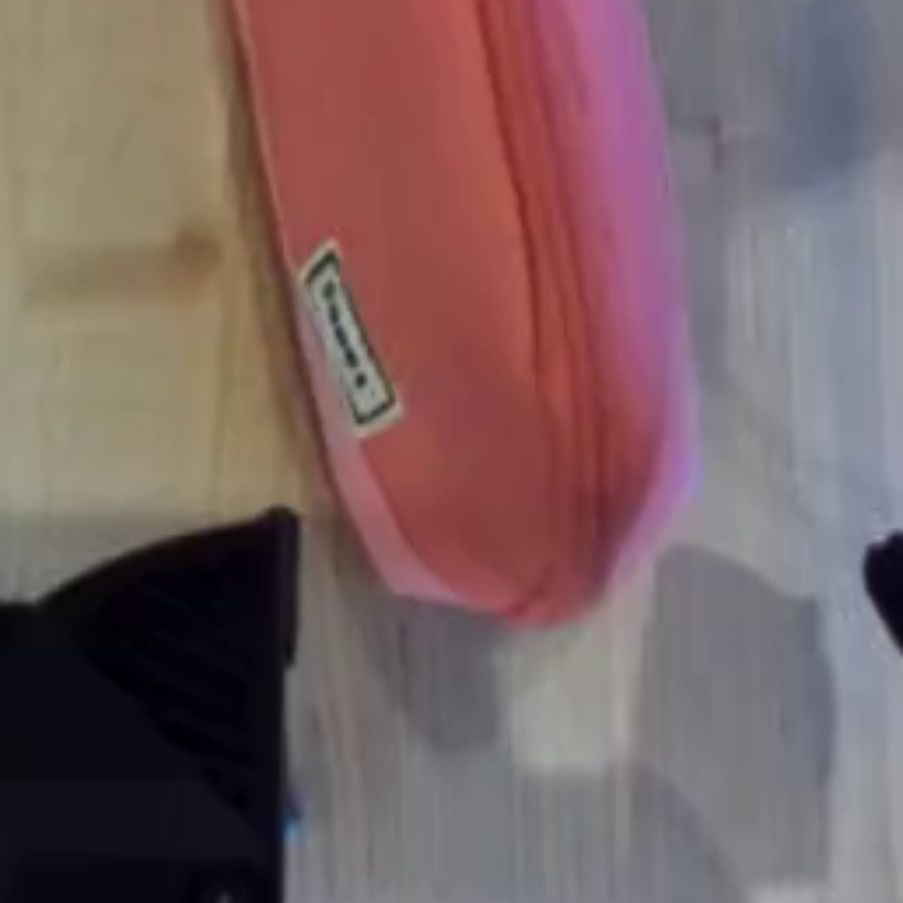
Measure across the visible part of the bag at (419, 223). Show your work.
True size ≈ 7.6 cm
Endpoints: (280, 248), (669, 179)
Apparent size = √((669 − 280)² + (248 − 179)²) = 395 px
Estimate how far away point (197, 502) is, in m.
0.289
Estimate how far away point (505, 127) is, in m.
0.212
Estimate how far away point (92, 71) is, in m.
0.304
